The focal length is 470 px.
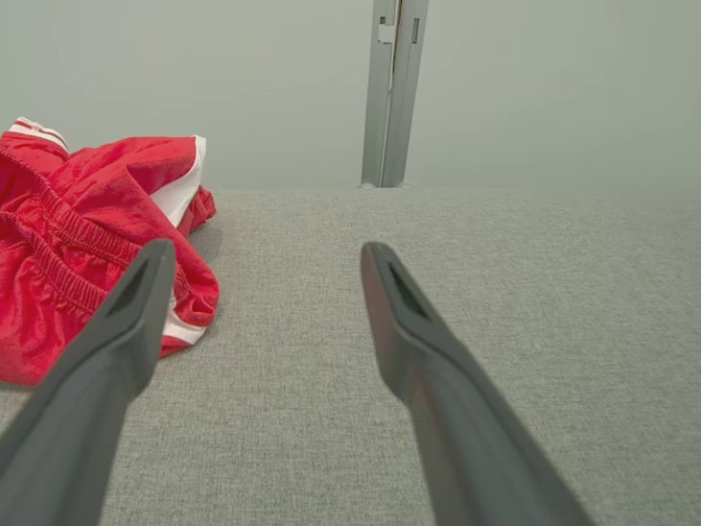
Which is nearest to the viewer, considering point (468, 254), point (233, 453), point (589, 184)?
point (233, 453)

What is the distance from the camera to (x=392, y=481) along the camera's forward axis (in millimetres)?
223

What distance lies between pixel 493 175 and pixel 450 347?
2.650 ft

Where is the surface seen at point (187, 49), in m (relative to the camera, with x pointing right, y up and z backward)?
(-0.244, 0.327, -0.667)

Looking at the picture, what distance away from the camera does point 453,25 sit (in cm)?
70.5

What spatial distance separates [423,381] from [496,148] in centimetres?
79.6

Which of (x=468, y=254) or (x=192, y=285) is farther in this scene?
(x=468, y=254)

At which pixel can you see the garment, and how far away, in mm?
(41, 257), 246 mm

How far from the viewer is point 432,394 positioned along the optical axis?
78mm

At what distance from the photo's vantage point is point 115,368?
0.070 meters

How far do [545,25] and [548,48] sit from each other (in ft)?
0.112

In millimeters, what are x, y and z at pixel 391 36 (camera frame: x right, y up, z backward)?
(62, 336, -702)

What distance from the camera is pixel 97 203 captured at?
26.3 cm

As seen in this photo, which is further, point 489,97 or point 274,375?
point 489,97

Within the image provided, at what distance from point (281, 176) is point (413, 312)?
0.733 m

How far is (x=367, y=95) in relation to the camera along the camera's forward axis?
744 millimetres

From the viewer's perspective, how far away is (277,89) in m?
0.719

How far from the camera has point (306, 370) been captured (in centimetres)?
26.7
